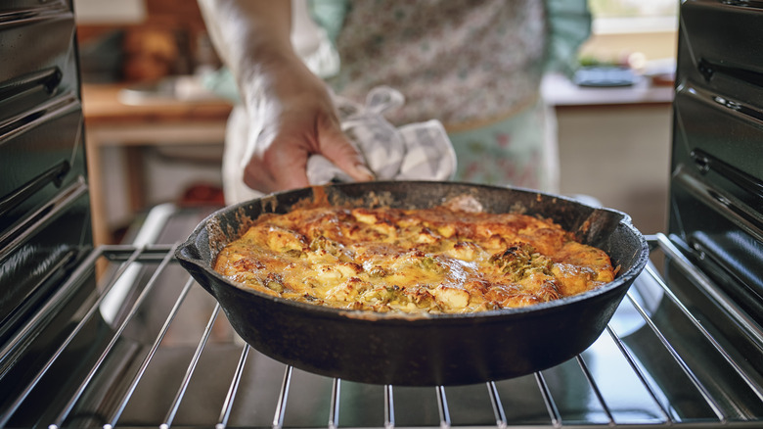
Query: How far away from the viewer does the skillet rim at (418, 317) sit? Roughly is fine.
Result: The camera is 59 cm from the skillet rim at (418, 317).
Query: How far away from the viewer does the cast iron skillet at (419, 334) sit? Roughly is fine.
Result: The camera is 60 cm from the cast iron skillet at (419, 334).
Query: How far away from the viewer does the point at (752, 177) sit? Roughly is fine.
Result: The camera is 72 cm from the point at (752, 177).
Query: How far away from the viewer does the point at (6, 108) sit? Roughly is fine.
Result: The camera is 72 cm from the point at (6, 108).
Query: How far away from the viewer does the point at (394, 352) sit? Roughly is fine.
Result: The camera is 61 cm from the point at (394, 352).
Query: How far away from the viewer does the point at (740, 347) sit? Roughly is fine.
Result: The camera is 70 cm from the point at (740, 347).
